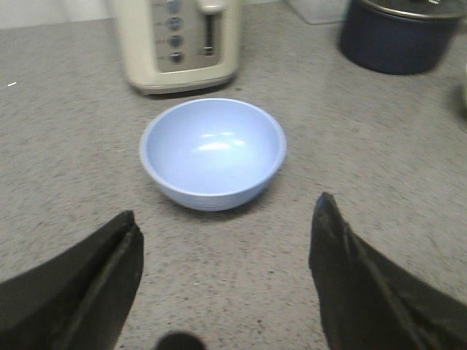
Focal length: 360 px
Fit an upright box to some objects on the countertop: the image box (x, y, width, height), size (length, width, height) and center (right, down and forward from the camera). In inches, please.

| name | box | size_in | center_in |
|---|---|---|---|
| light blue bowl | [139, 98, 147, 113] | [5.2, 5.2, 2.2] | [-0.8, -0.5, 14.2] |

